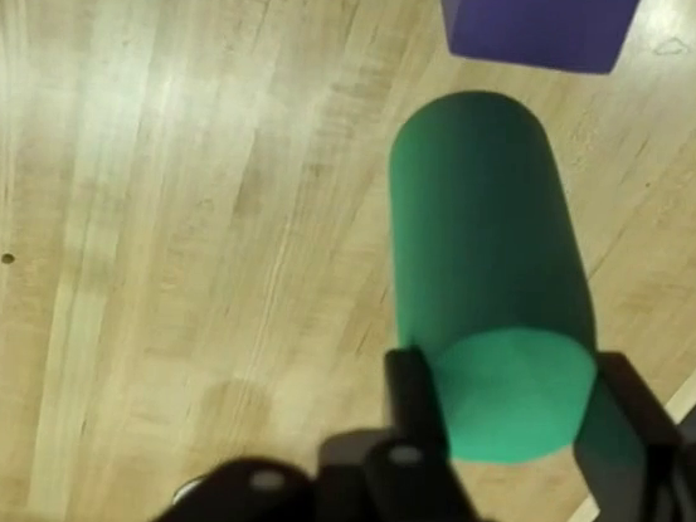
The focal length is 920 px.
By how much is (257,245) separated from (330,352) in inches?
3.46

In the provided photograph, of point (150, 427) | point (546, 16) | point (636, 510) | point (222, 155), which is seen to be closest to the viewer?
point (636, 510)

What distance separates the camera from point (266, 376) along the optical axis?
0.550m

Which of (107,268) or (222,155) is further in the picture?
(107,268)

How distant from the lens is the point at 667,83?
1.408 ft

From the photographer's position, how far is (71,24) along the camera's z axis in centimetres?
40.6

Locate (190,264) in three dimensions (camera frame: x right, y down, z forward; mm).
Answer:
(-84, 2, 494)

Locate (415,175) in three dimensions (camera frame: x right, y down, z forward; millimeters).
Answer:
(14, -18, 195)

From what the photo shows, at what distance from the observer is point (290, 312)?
516 millimetres

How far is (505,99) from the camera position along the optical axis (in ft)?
0.677

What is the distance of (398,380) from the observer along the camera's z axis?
152 millimetres

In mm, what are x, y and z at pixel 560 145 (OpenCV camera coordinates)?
(102, -55, 448)

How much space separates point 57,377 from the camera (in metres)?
0.547

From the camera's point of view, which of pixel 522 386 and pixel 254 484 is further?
pixel 522 386

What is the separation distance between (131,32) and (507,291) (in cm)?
29.5

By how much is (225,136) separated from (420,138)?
0.834ft

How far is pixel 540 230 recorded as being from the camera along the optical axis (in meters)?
0.176

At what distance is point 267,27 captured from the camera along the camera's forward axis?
40.8cm

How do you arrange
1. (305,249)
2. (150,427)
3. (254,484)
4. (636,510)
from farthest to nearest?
1. (150,427)
2. (305,249)
3. (636,510)
4. (254,484)

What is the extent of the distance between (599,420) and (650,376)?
413 mm

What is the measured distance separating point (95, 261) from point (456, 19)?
336 millimetres

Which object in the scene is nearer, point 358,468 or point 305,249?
point 358,468

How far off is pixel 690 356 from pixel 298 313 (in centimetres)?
22.9
